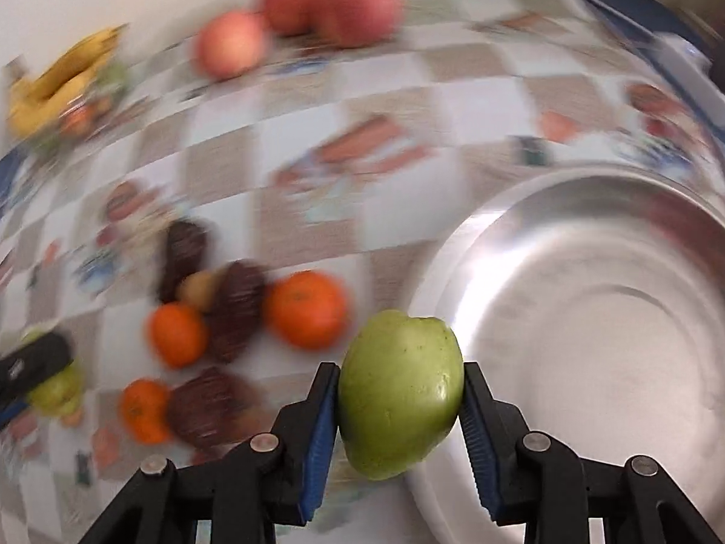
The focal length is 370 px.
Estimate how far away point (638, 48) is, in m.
0.27
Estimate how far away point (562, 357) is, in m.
0.17
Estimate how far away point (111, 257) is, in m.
0.23
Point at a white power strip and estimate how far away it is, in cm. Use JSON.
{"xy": [677, 56], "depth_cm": 23.8}
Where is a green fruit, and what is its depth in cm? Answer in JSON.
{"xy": [401, 379], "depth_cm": 10.3}
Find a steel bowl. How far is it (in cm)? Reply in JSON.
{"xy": [610, 308], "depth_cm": 17.8}
